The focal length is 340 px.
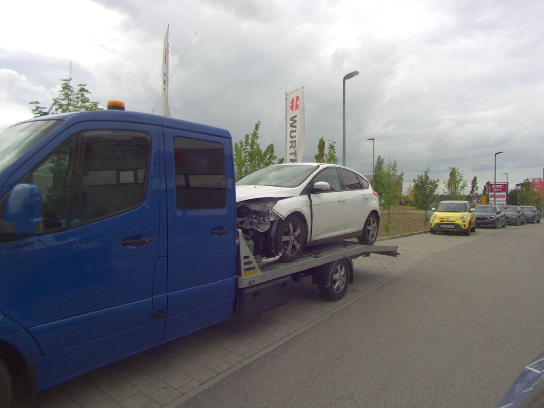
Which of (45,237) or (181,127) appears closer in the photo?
(45,237)

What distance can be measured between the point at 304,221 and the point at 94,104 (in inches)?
120

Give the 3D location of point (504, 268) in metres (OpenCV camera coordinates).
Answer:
(5.26, 1.41, 7.77)

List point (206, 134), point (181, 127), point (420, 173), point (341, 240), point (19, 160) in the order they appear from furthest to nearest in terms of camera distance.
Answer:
point (420, 173) → point (341, 240) → point (206, 134) → point (181, 127) → point (19, 160)

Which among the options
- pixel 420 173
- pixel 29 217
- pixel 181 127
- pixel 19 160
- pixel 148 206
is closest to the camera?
pixel 29 217

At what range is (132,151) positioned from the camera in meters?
2.72

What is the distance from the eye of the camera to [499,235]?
51.5ft

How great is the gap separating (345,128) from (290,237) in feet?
29.2

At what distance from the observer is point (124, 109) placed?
2699 millimetres

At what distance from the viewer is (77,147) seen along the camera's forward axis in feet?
7.59

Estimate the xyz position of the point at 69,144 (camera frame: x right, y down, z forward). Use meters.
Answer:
(-1.43, -0.41, 2.35)

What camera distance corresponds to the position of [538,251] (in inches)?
405

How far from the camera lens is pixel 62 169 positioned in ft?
7.54

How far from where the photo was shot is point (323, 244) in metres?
5.79

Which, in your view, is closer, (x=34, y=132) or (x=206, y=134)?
(x=34, y=132)

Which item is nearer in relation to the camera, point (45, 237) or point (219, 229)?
point (45, 237)

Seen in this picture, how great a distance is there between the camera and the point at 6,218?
1993 millimetres

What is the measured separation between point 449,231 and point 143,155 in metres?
18.3

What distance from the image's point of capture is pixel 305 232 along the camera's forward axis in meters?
4.71

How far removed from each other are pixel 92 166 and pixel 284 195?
2535mm

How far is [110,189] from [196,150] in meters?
0.87

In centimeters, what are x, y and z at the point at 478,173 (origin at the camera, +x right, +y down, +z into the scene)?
(3734, -521, 6165)

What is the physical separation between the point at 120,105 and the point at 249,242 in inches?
91.9
